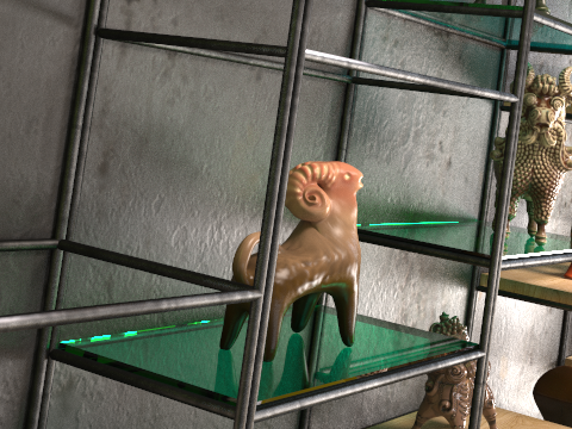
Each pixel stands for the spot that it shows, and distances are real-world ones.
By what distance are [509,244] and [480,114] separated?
1.25ft

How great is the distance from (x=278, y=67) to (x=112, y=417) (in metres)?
0.47

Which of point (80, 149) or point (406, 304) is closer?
point (80, 149)

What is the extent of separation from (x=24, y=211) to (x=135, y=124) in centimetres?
17

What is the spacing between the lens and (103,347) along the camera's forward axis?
1159 mm

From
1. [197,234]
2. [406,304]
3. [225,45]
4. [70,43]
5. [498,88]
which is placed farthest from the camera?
[498,88]

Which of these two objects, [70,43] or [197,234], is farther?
[197,234]

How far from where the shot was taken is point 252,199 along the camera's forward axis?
4.56ft

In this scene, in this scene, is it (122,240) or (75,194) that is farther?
(122,240)

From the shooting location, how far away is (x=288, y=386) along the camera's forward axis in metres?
1.08

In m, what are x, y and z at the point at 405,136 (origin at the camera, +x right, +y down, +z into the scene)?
(0.19, -0.12, 1.67)

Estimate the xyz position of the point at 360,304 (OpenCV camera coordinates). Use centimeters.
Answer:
(12, 14, 165)

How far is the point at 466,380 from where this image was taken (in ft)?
5.31

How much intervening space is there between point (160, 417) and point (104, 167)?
13.0 inches

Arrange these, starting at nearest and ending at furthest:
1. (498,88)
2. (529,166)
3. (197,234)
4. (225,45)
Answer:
(225,45)
(197,234)
(529,166)
(498,88)

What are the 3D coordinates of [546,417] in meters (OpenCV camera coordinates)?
(0.50, 0.39, 2.05)

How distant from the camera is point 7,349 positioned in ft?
3.67

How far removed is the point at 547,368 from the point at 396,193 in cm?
84

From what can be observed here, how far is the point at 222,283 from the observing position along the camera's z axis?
3.29 ft

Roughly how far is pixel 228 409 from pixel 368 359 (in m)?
0.27

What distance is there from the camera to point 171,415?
4.38 ft

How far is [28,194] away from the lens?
110 centimetres

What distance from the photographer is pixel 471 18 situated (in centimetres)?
155
